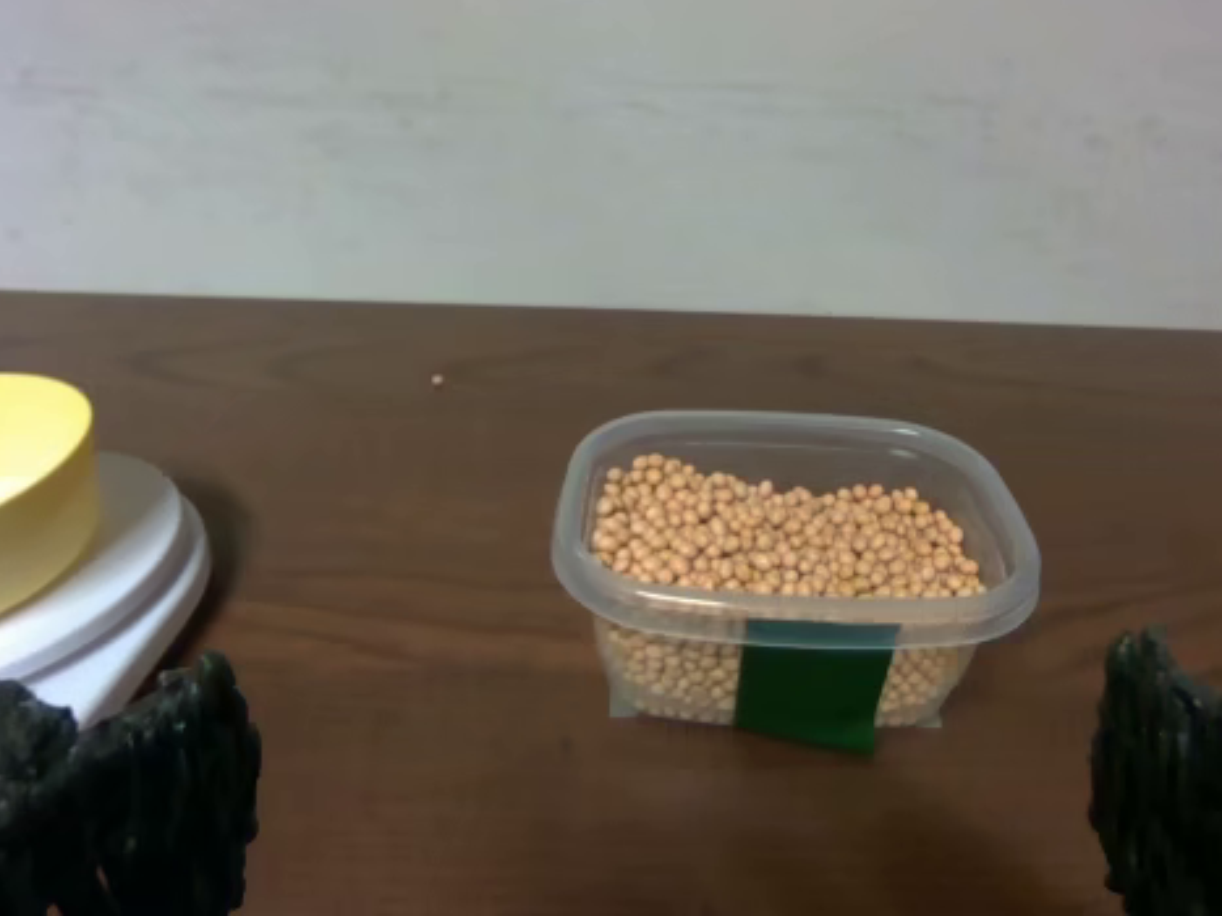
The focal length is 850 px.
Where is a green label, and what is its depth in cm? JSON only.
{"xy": [807, 697], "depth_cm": 27.8}
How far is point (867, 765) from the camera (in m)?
0.287
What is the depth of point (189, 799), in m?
0.085
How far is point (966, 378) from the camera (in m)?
0.536
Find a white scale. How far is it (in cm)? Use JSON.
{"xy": [79, 642], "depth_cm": 28.7}
